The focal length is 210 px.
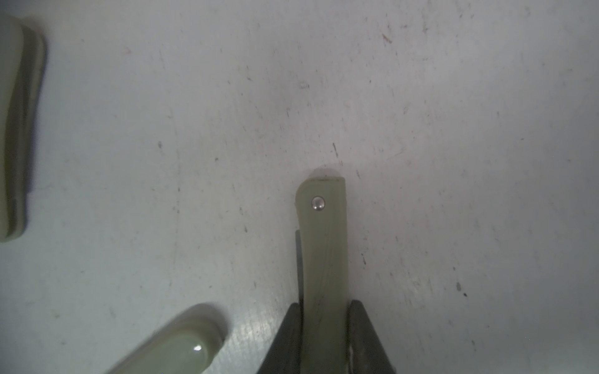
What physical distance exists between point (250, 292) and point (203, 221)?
0.123 ft

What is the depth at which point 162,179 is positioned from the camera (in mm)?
101

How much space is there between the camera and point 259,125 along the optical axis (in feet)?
0.331

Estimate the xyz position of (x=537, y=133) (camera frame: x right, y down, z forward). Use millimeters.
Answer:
(105, -24, 95)

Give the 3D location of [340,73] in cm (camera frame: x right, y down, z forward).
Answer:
(1.7, -5.3, 10.1)

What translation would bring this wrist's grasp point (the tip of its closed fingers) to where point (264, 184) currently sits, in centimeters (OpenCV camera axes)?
(-2.4, -5.4, 0.4)

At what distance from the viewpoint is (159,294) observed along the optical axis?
9.8 cm

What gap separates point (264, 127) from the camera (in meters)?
0.101

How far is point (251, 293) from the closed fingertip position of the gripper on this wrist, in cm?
3.0

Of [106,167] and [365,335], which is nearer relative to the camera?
[365,335]

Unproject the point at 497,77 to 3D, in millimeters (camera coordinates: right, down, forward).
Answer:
(89, -50, 97)

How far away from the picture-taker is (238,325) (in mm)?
94

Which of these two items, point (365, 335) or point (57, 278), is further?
point (57, 278)

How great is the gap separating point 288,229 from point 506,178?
10.1 centimetres

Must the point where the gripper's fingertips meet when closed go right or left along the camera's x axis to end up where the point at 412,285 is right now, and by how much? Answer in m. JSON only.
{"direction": "right", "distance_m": 0.042}

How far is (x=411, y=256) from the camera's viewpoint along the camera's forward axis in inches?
3.70

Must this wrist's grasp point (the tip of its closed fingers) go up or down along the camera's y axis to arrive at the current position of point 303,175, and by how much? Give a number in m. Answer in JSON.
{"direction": "up", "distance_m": 0.058}

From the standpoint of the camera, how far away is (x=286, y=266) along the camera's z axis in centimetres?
9.5

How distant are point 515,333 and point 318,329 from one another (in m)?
0.087

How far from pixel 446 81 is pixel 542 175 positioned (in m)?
0.058

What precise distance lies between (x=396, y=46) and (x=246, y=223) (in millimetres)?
105

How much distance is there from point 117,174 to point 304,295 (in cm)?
10.4

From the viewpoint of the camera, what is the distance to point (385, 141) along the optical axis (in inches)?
3.85

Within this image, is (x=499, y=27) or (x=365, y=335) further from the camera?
(x=499, y=27)

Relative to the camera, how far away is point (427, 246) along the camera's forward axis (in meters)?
0.094
